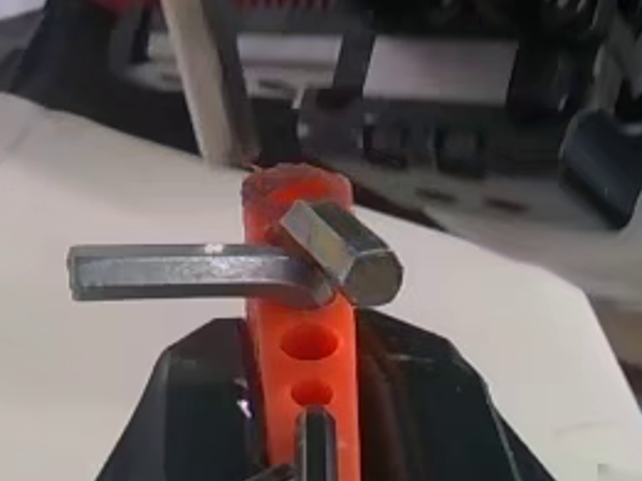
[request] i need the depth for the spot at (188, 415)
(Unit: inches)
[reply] ~3 in
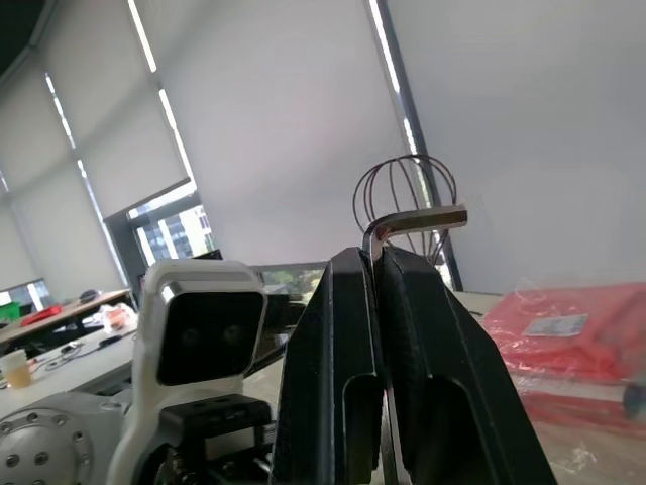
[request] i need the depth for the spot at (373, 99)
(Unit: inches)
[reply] ~40 in
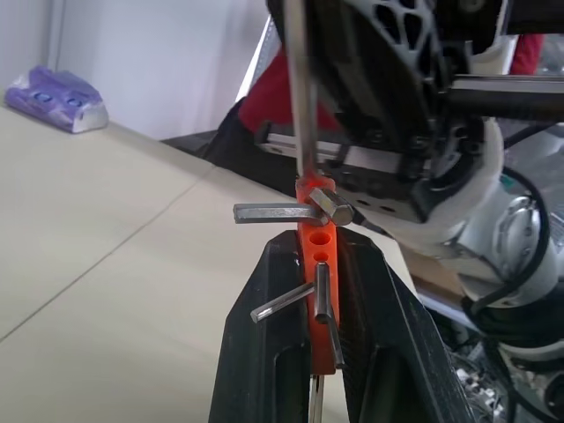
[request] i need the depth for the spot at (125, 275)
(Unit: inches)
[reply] ~13 in
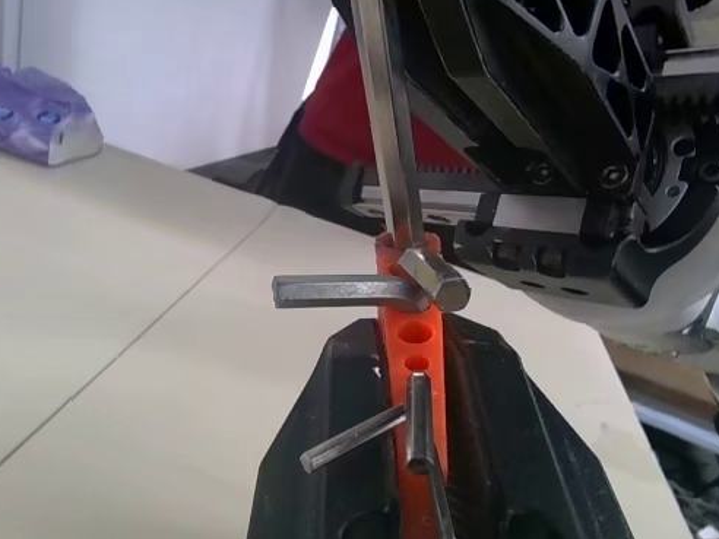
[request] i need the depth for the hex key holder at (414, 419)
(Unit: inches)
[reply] ~3 in
